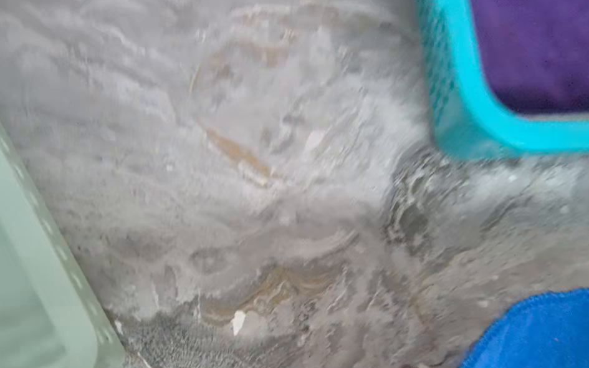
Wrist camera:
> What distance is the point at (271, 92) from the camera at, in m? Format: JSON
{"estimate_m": 0.287}
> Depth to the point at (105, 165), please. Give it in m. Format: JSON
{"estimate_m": 0.266}
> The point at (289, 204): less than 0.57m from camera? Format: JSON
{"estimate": true}
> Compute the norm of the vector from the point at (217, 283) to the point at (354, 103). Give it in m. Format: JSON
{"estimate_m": 0.141}
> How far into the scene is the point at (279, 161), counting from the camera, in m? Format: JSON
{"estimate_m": 0.274}
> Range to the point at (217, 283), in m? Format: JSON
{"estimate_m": 0.249}
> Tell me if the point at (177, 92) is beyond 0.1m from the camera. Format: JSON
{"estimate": true}
